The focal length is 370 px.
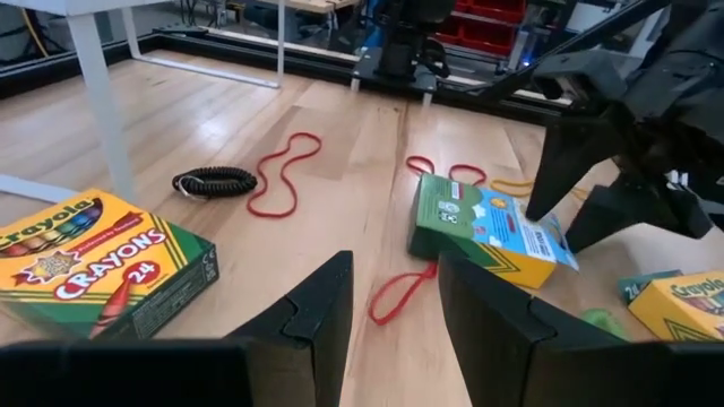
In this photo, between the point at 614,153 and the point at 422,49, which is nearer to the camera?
the point at 614,153

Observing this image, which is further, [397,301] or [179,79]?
[179,79]

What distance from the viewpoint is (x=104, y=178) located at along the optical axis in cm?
27.9

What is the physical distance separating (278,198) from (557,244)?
0.209 metres

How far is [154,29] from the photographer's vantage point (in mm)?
559

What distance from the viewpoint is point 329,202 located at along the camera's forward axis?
0.298 meters

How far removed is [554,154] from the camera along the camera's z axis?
0.885ft

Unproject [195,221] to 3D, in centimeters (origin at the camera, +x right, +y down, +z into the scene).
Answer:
(-11.9, 1.0, 25.6)

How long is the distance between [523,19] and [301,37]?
2.137 metres

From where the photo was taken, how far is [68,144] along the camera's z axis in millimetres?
310

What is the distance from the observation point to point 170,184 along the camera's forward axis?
0.285 meters

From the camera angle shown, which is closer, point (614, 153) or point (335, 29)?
point (614, 153)

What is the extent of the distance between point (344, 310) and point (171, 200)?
229mm

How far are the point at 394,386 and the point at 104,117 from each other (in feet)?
0.715

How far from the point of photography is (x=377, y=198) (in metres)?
0.315

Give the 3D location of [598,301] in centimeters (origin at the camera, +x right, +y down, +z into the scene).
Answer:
(16.3, 6.6, 25.3)

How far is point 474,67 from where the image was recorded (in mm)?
3429
